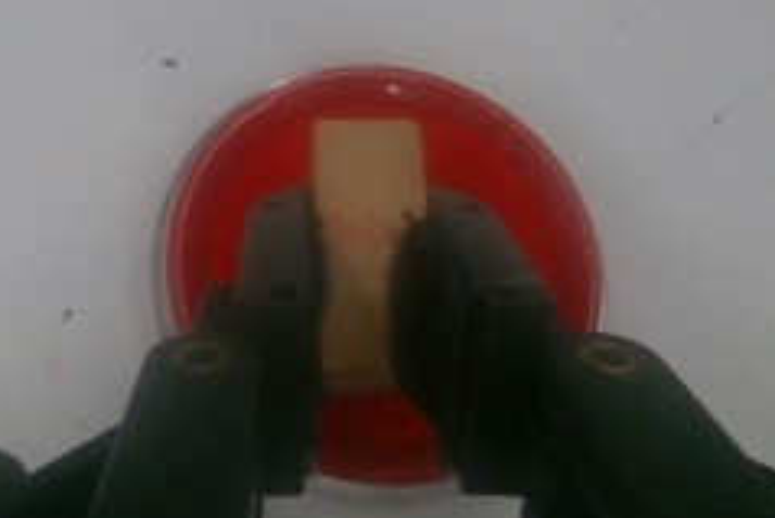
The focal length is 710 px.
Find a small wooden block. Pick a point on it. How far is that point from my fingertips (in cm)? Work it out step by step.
Where the fingertips would meet: at (363, 282), depth ≈ 11.2 cm
Small wooden block: at (369, 151), depth ≈ 10.0 cm
Ahead = object depth − fingertip depth = 10.0 − 11.2 = -1.2 cm
Right of the fingertips ≈ 0.0 cm
Down from the fingertips ≈ -1.9 cm
Distance = √(ahead² + right² + down²) = √((-1.2)² + 0.0² + (-1.9)²) = 2.2 cm
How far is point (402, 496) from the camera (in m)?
0.122
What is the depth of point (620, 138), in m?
0.152
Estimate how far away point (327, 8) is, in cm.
15.8
